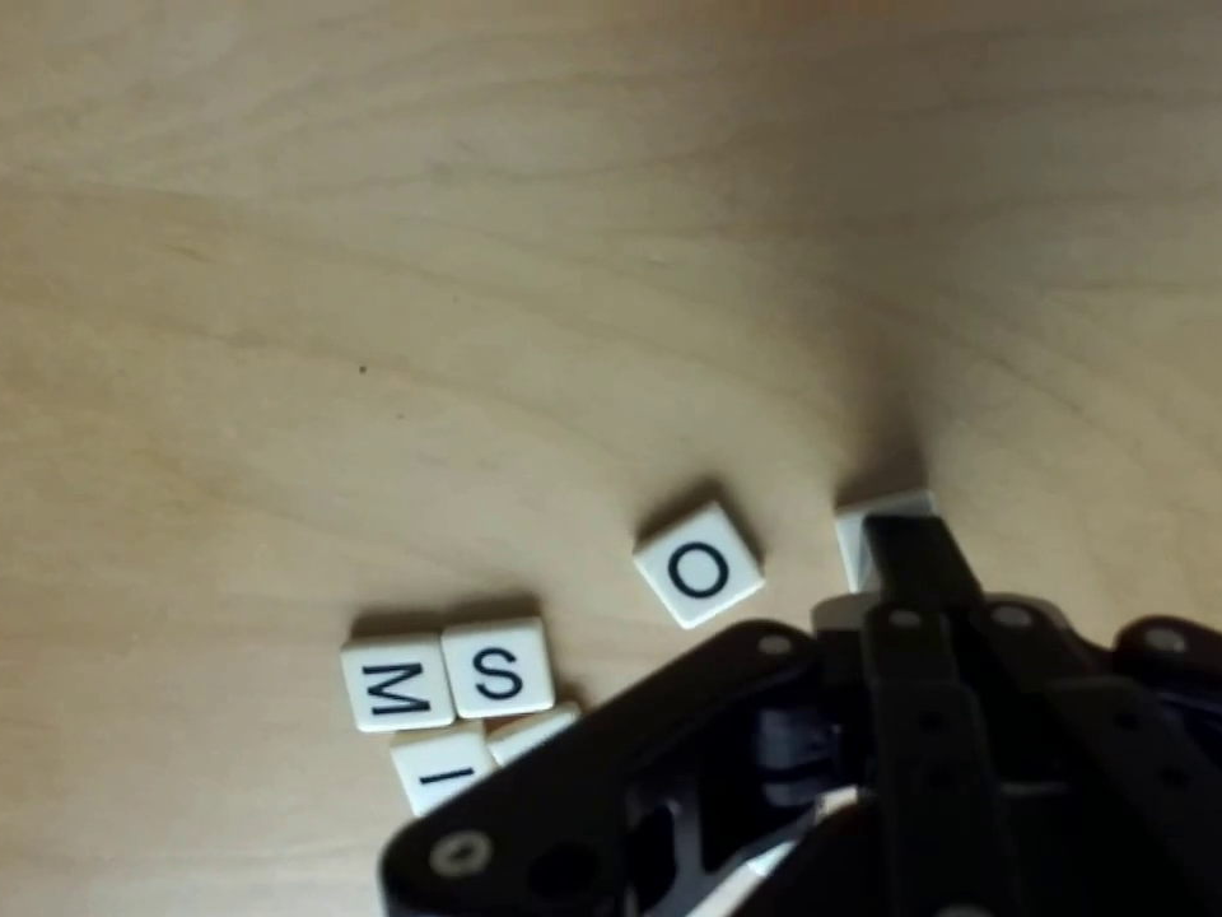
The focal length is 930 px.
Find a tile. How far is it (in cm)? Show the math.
Position in the image: (699, 568)
Endpoints: (657, 595), (741, 541)
Size in the image = sqrt((741 - 657)^2 + (595 - 541)^2) = 100 px
Actual size ≈ 1.9 cm
Distance from the camera = focal length * actual size / size in the image = 930 * 1.9 / 100 = 17.7 cm
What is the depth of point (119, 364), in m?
0.16
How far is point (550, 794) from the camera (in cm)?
9.3
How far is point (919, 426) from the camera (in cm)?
16.8
